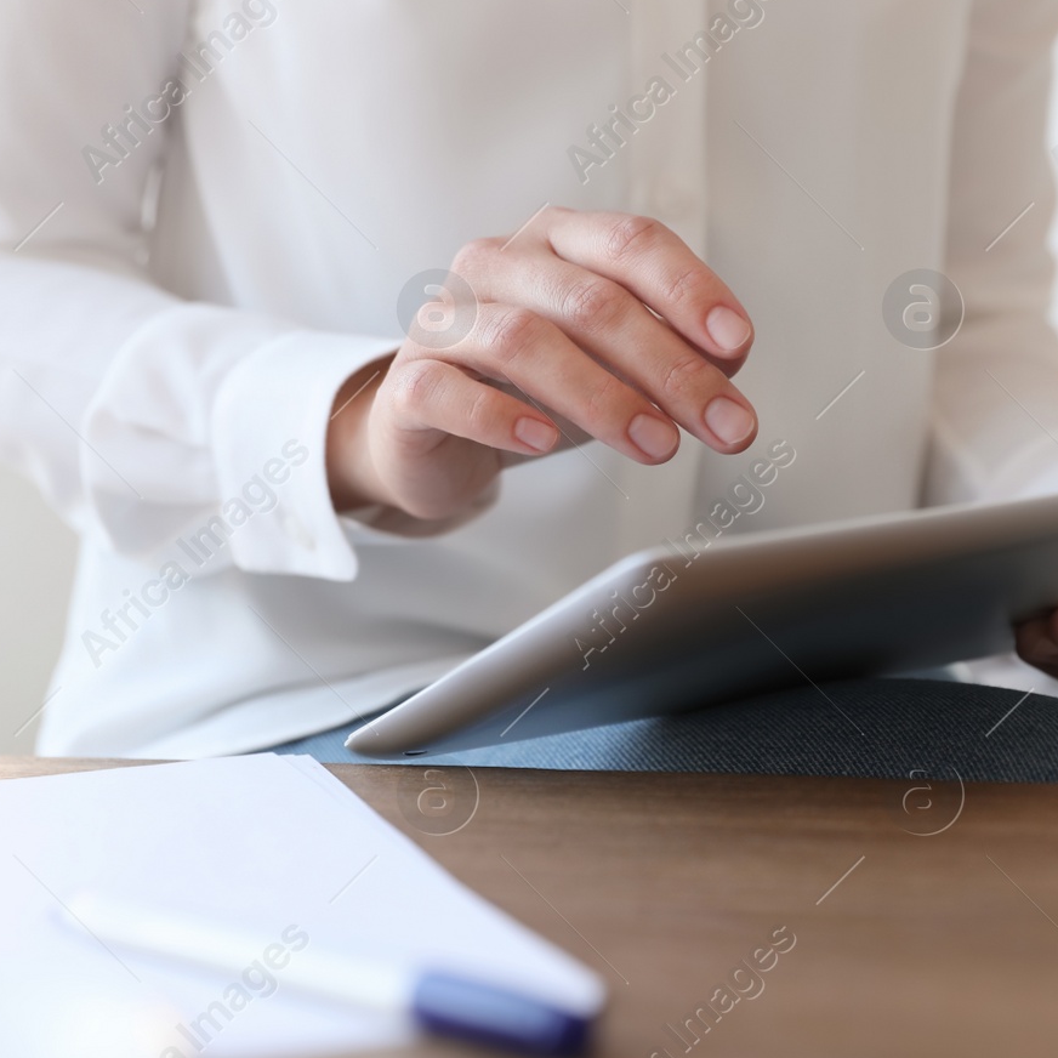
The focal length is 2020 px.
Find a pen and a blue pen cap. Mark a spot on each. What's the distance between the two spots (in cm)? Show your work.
Pen: pixel (356, 979), depth ≈ 35.0 cm
Blue pen cap: pixel (499, 1018), depth ≈ 33.8 cm
Gap in the image plane ≈ 2.6 cm
Depth gap = 35.0 - 33.8 = 1.2 cm
Straight-line distance = √(gap in the image plane² + depth gap²) = √(2.6² + 1.2²) = 2.9 cm
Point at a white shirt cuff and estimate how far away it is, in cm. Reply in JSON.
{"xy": [285, 453], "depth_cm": 58.8}
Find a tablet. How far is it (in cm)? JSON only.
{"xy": [893, 591], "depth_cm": 45.9}
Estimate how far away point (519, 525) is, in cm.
67.7
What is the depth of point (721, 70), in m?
0.701
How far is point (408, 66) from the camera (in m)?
0.653
